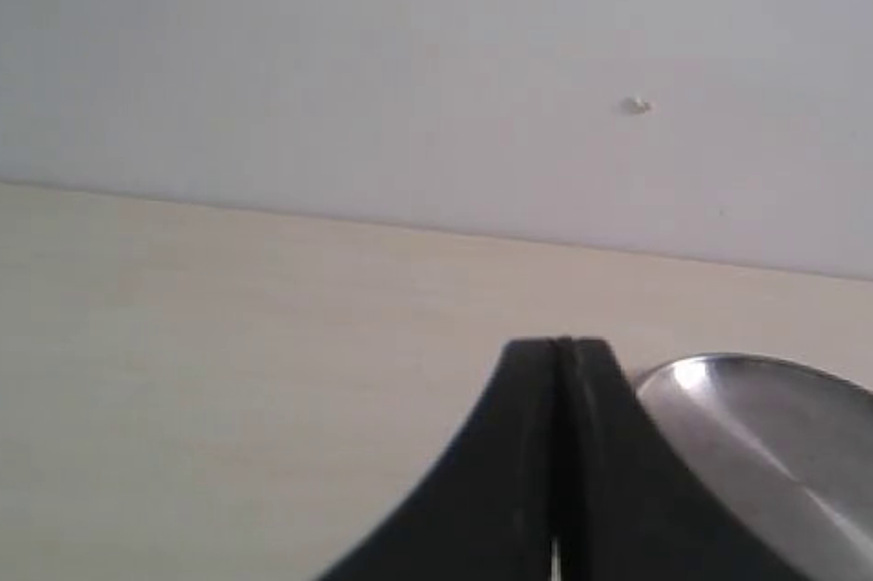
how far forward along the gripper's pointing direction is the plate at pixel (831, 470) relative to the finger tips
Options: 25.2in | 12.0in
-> 12.0in
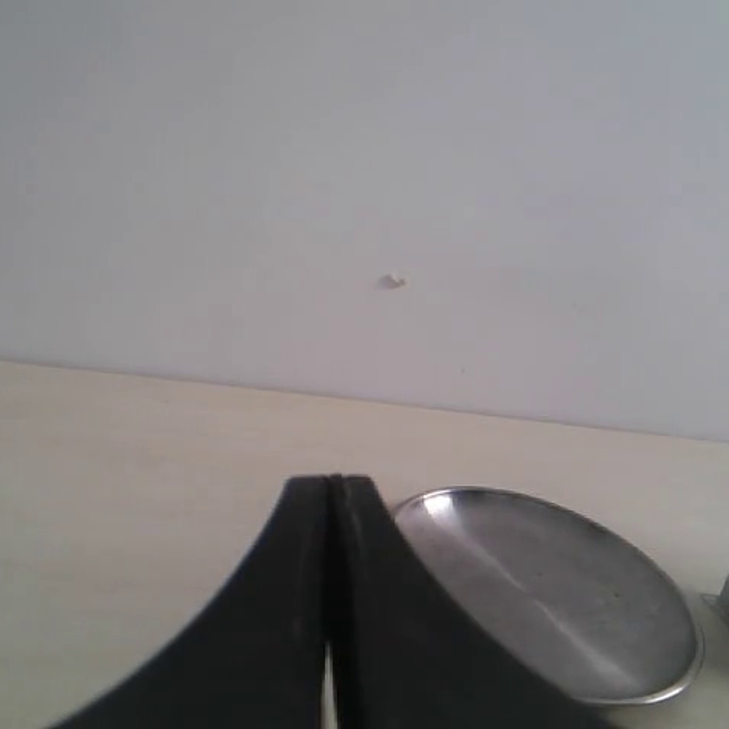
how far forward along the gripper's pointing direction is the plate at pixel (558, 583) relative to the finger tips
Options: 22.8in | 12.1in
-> 12.1in
